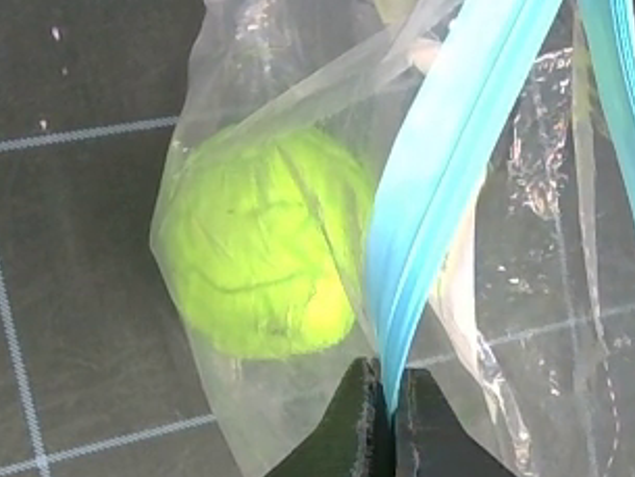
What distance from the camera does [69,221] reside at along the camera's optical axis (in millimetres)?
293

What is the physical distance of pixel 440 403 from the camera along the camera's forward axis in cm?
11.9

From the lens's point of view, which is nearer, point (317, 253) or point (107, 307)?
point (317, 253)

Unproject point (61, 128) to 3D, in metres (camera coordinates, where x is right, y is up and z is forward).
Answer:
(-0.087, 0.037, 0.292)

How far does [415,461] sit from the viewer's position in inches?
3.69

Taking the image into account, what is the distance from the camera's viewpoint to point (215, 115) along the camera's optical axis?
0.30m

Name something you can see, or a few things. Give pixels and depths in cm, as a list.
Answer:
- round lime-green fruit (265, 238): 24.0 cm

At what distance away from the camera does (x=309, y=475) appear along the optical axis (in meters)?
0.09

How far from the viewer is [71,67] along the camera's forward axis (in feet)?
0.96

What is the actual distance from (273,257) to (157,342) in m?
0.08

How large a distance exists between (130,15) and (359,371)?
0.20 meters

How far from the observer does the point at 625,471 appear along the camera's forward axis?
0.34 m

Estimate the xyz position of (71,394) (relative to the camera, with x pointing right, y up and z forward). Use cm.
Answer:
(-8.5, -5.5, 29.3)

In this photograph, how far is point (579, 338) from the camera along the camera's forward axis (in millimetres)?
337

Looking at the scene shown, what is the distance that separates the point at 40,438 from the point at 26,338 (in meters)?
0.04

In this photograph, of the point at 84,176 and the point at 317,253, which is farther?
the point at 84,176

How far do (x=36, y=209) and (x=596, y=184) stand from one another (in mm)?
218

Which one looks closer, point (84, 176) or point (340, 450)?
point (340, 450)
